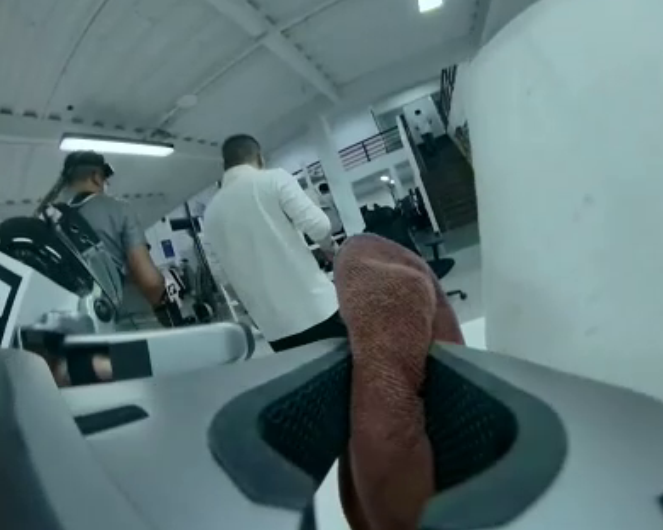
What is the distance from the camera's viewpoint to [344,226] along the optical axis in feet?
10.944

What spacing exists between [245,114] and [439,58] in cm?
266.2

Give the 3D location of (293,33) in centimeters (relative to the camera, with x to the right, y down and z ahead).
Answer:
(-46.3, -206.3, 180.0)

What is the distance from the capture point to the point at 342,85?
2.931 m

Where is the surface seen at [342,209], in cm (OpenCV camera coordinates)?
(13.2, -71.7, 331.8)

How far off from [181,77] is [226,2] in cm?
109.1

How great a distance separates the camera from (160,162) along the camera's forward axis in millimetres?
3405

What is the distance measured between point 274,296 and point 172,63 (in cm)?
228.4

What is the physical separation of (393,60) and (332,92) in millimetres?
913

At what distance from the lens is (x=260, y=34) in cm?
153.4

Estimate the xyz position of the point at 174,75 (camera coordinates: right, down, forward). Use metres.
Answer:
(-1.574, -1.652, 1.901)

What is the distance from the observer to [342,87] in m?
2.938

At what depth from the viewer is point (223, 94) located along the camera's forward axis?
2456 millimetres

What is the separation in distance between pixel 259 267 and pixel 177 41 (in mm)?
2050

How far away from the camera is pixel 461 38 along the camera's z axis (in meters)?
2.166

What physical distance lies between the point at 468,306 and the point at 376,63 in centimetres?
306.6

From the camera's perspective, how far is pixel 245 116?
307.1 centimetres

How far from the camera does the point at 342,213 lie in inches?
130.90
